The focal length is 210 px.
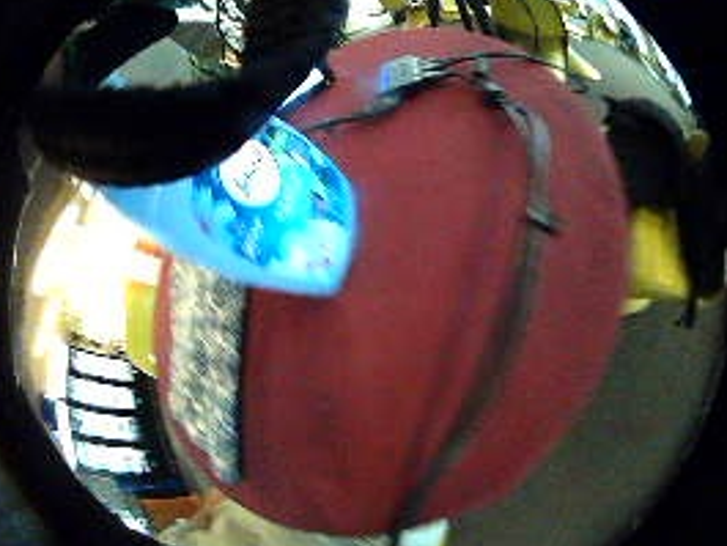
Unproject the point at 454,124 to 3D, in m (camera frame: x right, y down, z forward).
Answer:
(0.072, -0.118, 0.134)

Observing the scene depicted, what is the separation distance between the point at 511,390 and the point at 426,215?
10.8cm

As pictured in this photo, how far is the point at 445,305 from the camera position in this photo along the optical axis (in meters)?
0.104

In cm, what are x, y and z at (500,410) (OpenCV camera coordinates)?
(6.6, 6.5, 7.5)

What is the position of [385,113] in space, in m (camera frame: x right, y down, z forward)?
(0.023, -0.160, 0.175)

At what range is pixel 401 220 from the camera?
5.18 inches

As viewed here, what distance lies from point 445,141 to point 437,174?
0.034 metres

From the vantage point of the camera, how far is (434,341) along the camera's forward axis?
3.98 inches

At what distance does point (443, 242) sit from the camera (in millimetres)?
114

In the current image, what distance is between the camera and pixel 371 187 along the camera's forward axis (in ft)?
0.500

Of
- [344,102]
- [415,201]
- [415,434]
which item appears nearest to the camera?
[415,434]

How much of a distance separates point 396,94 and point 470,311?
218 millimetres

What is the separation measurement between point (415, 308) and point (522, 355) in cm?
6.0

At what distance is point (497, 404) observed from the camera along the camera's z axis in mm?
76

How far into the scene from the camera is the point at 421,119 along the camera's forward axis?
15.2 cm

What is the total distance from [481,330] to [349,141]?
199mm

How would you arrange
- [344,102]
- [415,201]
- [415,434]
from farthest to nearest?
[344,102], [415,201], [415,434]

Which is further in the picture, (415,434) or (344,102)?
(344,102)

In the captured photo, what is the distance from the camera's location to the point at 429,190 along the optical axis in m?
0.128

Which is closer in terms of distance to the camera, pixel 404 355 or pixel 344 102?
pixel 404 355

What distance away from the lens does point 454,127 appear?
0.438ft
